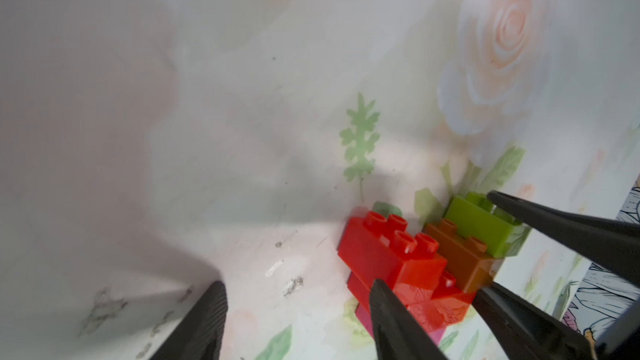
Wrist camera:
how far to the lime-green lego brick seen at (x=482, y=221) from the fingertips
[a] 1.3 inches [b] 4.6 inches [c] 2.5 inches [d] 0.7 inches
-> b
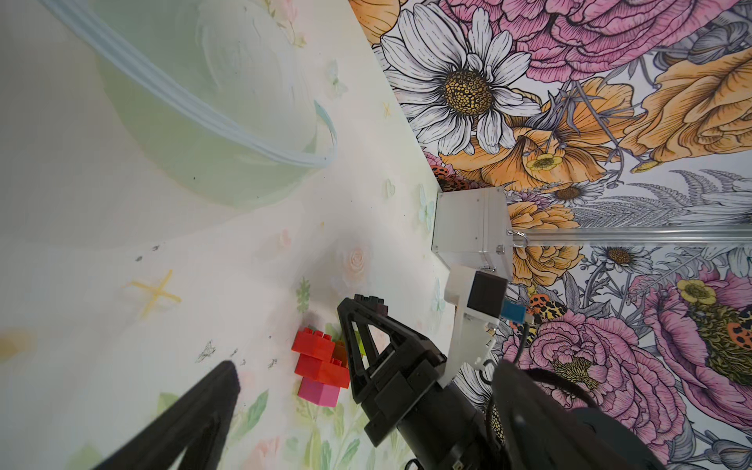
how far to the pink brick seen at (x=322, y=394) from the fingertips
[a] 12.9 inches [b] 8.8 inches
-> b
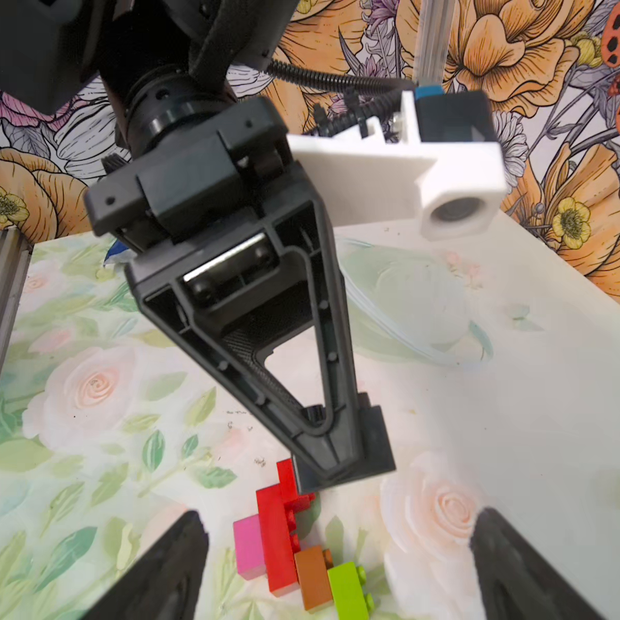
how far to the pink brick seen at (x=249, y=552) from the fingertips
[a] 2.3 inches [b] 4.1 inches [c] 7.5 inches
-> c
